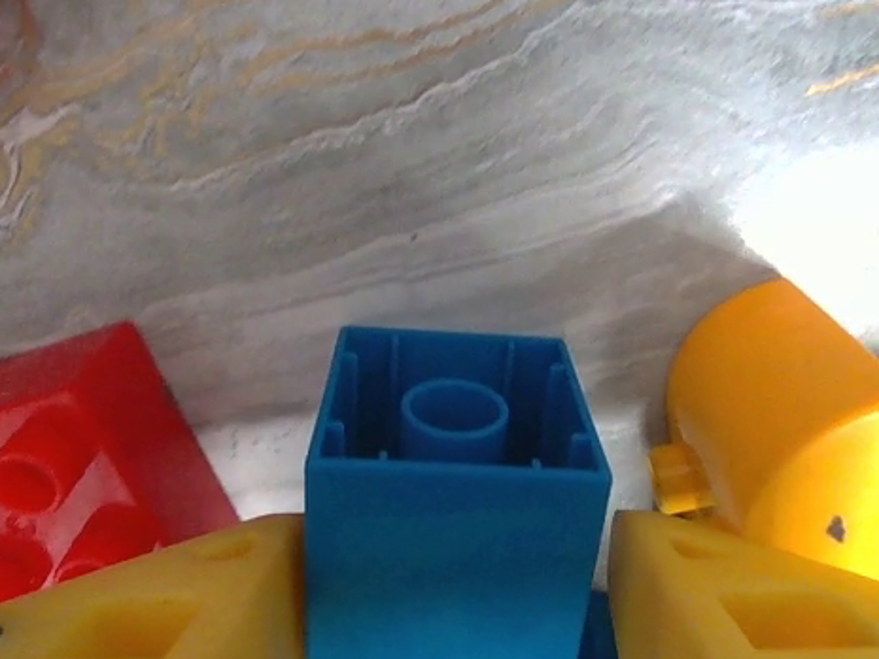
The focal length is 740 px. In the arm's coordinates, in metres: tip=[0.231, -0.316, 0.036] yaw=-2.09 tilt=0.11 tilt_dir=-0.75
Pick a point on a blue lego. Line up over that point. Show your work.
Blue lego: pixel (454, 567)
Where the gripper would land: (459, 553)
Gap right in the picture ≈ -0.001 m
Gap up in the picture ≈ 0.008 m
Picture right, in the arm's axes = (cos(yaw), sin(yaw)) = (cos(-2.09), sin(-2.09)) = (-0.496, -0.868)
Picture up, in the arm's axes = (-sin(yaw), cos(yaw)) = (0.868, -0.496)
Move = gap right × picture right + gap up × picture up = -0.001 × (-0.496, -0.868) + 0.008 × (0.868, -0.496) = (0.007, -0.003) m
Target = tip + move = (0.231, -0.316) + (0.007, -0.003) = (0.238, -0.319) m
Distance to move = √(0.007² + (-0.003)²) = 0.008 m
Already lined up (within 0.02 m)? 0.008 < 0.02, so yes
